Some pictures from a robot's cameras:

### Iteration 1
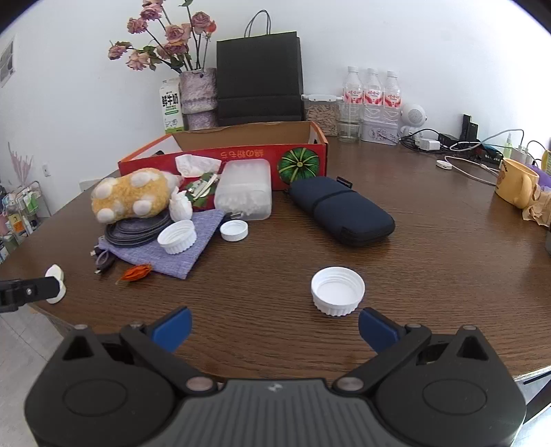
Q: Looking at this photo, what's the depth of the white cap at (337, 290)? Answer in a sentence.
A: Seen from the camera, the white cap at (337, 290) lies at a depth of 18.9 cm.
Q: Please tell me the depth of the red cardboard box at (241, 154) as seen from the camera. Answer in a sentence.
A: From the viewpoint of this photo, the red cardboard box at (241, 154) is 33.4 cm away.
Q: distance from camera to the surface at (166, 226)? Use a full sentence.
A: The distance from the camera to the surface at (166, 226) comes out to 28.3 cm.

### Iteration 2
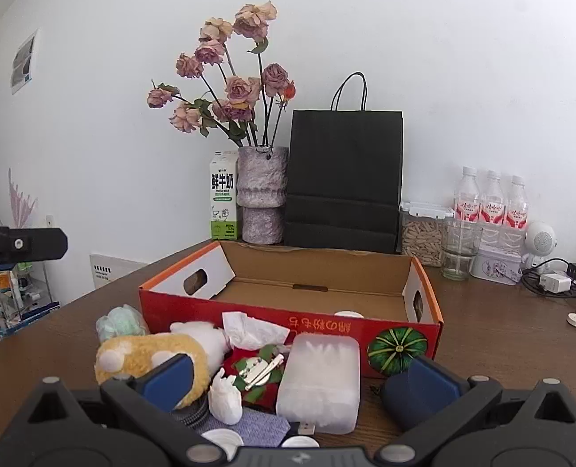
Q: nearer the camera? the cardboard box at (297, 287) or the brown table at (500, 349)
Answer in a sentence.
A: Of the cardboard box at (297, 287) and the brown table at (500, 349), the lower depth value goes to the brown table.
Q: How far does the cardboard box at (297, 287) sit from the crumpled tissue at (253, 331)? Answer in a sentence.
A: The crumpled tissue at (253, 331) and the cardboard box at (297, 287) sit about 24.9 cm from each other.
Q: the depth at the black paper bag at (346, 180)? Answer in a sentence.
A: Measured from the camera, the black paper bag at (346, 180) is 70.2 cm away.
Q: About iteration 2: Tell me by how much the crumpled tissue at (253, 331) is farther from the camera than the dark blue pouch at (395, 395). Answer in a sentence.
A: The crumpled tissue at (253, 331) is more remote from the camera than the dark blue pouch at (395, 395) by 5.5 cm.

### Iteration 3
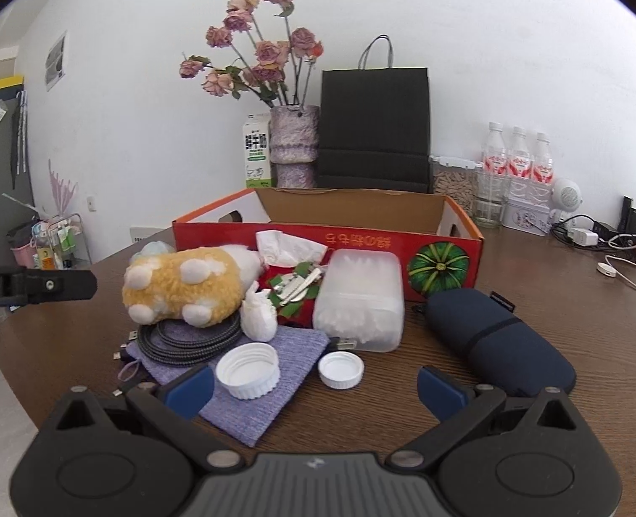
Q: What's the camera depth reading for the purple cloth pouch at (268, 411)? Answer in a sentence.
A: By my estimate, the purple cloth pouch at (268, 411) is 16.7 cm from the camera.
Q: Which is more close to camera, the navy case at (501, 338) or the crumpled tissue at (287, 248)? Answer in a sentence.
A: Between the crumpled tissue at (287, 248) and the navy case at (501, 338), the nearer to the camera turns out to be the navy case.
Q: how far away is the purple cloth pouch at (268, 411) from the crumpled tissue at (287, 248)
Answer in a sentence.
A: A straight line from the crumpled tissue at (287, 248) to the purple cloth pouch at (268, 411) would be 15.6 cm long.
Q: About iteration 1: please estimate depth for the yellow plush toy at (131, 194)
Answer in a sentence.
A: The yellow plush toy at (131, 194) sits 25.3 cm from the camera.
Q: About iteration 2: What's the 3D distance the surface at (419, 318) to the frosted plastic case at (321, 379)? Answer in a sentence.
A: The real-world distance between the surface at (419, 318) and the frosted plastic case at (321, 379) is approximately 19.0 cm.
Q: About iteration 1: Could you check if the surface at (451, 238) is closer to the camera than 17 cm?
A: No
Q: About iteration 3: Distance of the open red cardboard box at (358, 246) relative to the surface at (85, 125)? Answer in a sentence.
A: Measured point to point, the surface at (85, 125) and the open red cardboard box at (358, 246) are 170.2 cm apart.
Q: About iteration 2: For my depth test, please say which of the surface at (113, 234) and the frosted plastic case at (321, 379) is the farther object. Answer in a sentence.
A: As for the surface at (113, 234) and the frosted plastic case at (321, 379), the farther away is the surface at (113, 234).
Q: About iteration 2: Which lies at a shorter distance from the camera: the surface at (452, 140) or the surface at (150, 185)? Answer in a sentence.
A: Of the surface at (452, 140) and the surface at (150, 185), the one in front from the camera's view is the surface at (452, 140).
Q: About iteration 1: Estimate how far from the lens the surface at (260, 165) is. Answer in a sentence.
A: The surface at (260, 165) lies at roughly 31.8 cm from the camera.
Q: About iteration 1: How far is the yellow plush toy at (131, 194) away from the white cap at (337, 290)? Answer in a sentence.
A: The Euclidean distance from the yellow plush toy at (131, 194) to the white cap at (337, 290) measures 23.9 cm.
